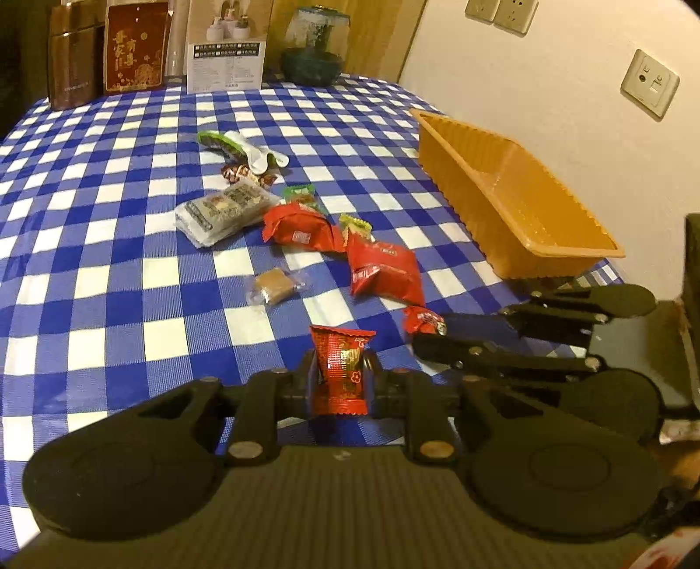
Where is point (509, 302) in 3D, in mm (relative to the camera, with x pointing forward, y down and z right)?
(266, 24, 153)

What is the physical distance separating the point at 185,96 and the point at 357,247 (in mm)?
430

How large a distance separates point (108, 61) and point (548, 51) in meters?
0.75

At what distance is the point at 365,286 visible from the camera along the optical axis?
0.721 ft

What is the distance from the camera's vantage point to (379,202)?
0.32 meters

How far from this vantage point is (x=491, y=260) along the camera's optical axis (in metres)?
0.29

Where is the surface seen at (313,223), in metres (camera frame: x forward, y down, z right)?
(0.240, -0.039, -0.020)

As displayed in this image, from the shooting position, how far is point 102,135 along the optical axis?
1.016 feet

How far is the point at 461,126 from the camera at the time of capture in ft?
1.32

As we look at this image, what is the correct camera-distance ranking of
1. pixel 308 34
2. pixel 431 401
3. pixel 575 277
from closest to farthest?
1. pixel 431 401
2. pixel 575 277
3. pixel 308 34

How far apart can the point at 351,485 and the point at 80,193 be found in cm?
33.6

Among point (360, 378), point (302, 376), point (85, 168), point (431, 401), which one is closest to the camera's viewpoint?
point (431, 401)

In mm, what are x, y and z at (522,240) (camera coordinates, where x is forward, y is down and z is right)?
(223, -28, 141)

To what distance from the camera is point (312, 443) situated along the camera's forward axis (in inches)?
6.16

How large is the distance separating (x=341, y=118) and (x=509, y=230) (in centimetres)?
33.4

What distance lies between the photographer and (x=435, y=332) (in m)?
0.19

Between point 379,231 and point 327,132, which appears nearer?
point 379,231

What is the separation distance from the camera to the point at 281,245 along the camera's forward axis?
254 millimetres

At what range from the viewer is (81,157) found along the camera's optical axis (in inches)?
10.63

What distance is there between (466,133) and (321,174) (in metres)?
0.23

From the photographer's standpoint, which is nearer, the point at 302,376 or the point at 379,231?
the point at 302,376

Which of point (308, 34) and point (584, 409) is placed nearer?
point (584, 409)

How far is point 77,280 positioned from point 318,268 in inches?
7.28
